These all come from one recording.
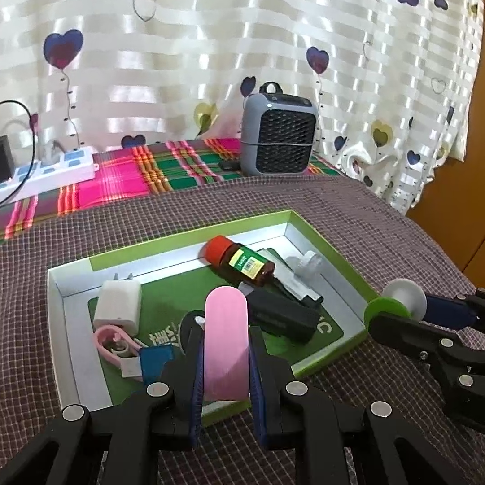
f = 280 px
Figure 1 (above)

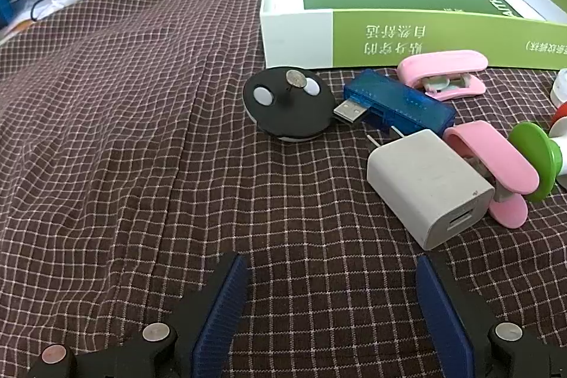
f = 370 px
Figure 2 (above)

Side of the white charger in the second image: right.
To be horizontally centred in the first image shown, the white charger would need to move right.
